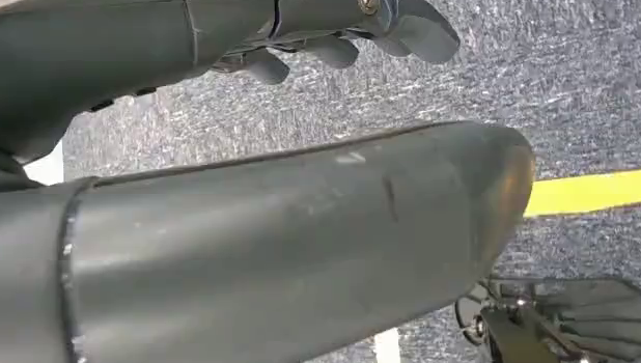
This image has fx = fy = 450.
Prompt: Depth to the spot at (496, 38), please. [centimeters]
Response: That's 54.7 cm.

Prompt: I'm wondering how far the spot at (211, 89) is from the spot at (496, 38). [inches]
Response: ~20.9 in

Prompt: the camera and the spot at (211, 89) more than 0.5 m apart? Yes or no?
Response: yes

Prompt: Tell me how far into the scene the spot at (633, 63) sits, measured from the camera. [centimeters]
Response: Approximately 46.3 cm.

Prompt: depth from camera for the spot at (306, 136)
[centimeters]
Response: It's 73.2 cm away.

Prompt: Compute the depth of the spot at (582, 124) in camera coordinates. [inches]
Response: Looks like 19.5 in.

